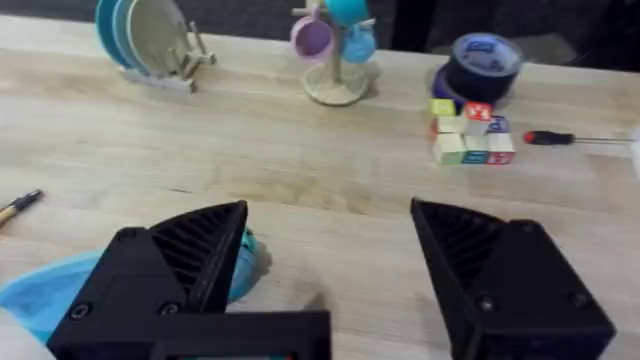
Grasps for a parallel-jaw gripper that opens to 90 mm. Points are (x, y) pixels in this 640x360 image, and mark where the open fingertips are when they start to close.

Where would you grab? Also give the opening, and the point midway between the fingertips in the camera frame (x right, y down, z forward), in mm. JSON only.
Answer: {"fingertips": [[543, 129], [548, 154]], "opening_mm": 45, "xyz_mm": [305, -46, 502]}

